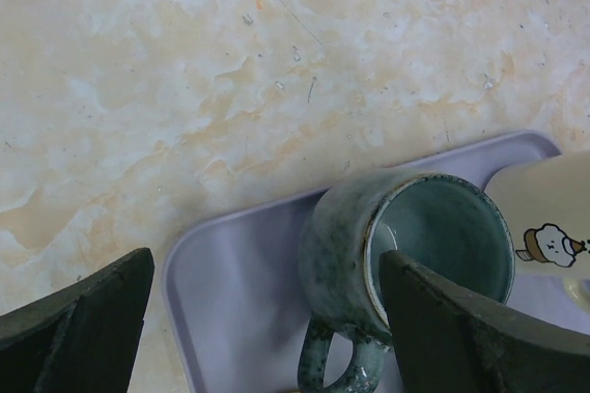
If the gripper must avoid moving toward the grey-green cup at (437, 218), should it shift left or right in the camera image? left
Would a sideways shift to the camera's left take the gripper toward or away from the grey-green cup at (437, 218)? away from
